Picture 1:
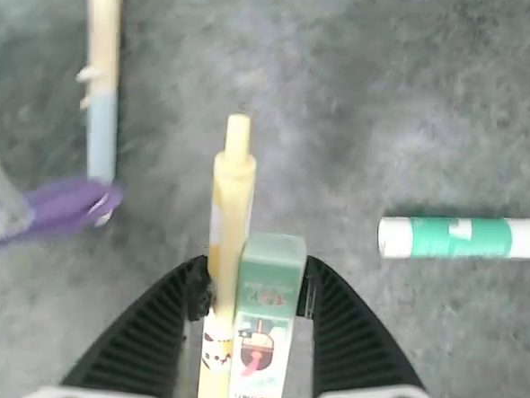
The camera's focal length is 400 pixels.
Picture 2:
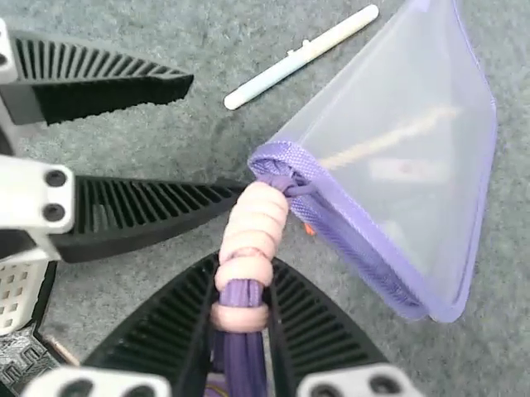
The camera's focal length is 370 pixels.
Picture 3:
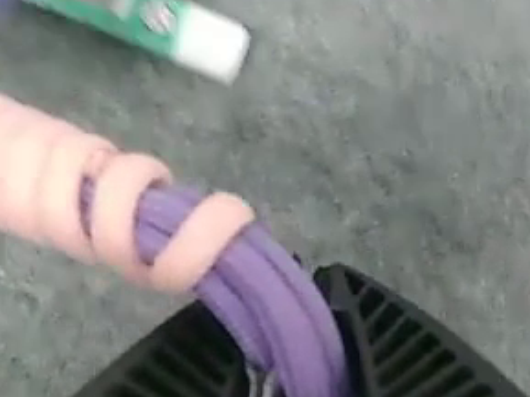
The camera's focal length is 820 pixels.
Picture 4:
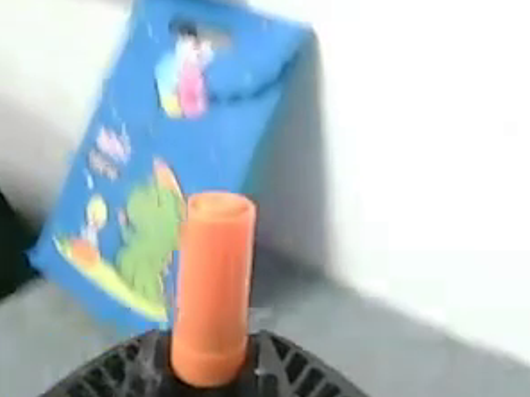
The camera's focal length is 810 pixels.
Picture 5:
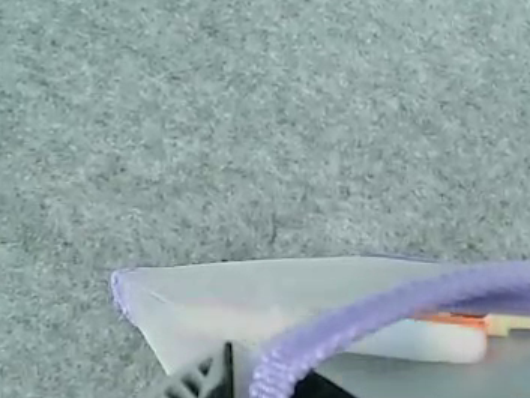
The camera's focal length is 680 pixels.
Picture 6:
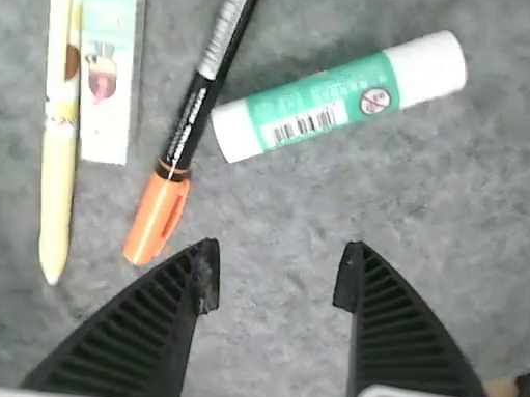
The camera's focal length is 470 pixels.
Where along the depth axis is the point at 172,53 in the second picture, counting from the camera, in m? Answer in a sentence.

Measured from the camera, the point at 172,53 in the second picture is 0.288 m away.

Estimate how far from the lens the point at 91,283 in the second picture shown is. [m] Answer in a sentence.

The camera depth at the point at 91,283 in the second picture shown is 0.271 m.

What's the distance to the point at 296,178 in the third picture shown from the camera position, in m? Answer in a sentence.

The distance from the camera to the point at 296,178 in the third picture shown is 0.288 m.

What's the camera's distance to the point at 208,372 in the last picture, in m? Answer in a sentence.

The camera depth at the point at 208,372 in the last picture is 0.226 m.

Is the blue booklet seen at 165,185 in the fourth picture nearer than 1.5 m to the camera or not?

yes

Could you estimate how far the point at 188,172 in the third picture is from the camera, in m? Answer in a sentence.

Along the camera's viewing axis, the point at 188,172 in the third picture is 0.279 m out.

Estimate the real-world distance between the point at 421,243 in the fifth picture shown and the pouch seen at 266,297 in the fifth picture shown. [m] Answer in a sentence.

The direct distance between the point at 421,243 in the fifth picture shown and the pouch seen at 266,297 in the fifth picture shown works out to 0.086 m.

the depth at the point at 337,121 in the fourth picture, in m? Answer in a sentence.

The z-distance from the camera to the point at 337,121 in the fourth picture is 0.610 m.

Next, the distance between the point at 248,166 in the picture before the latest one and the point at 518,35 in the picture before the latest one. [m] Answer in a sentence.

The point at 248,166 in the picture before the latest one and the point at 518,35 in the picture before the latest one sit about 0.190 m from each other.

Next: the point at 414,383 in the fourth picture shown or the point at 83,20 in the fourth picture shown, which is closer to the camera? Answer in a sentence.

Of the point at 414,383 in the fourth picture shown and the point at 83,20 in the fourth picture shown, the shallower in depth is the point at 414,383 in the fourth picture shown.

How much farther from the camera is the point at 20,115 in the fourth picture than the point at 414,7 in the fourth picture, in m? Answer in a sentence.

From the camera, the point at 20,115 in the fourth picture is more distant than the point at 414,7 in the fourth picture by 0.507 m.

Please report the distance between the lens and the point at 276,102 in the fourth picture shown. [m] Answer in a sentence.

As far as I can tell, the point at 276,102 in the fourth picture shown is 0.595 m from the camera.

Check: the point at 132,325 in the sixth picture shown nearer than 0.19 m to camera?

yes

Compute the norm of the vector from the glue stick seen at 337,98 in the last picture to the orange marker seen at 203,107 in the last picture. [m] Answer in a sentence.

Taking depth into account, the glue stick seen at 337,98 in the last picture and the orange marker seen at 203,107 in the last picture are 0.046 m apart.

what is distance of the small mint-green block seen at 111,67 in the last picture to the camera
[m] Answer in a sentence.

Looking through the camera, the small mint-green block seen at 111,67 in the last picture is about 0.145 m away.

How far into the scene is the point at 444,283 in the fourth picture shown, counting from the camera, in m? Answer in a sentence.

The range from the camera to the point at 444,283 in the fourth picture shown is 0.593 m.

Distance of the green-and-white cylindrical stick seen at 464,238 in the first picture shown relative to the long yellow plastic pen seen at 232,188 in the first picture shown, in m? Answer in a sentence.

The segment joining the long yellow plastic pen seen at 232,188 in the first picture shown and the green-and-white cylindrical stick seen at 464,238 in the first picture shown has a length of 0.135 m.

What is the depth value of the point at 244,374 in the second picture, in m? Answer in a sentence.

As far as I can tell, the point at 244,374 in the second picture is 0.098 m from the camera.

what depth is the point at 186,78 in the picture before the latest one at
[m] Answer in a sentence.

From where the picture was taken, the point at 186,78 in the picture before the latest one is about 0.346 m away.

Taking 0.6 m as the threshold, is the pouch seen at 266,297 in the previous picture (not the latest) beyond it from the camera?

no

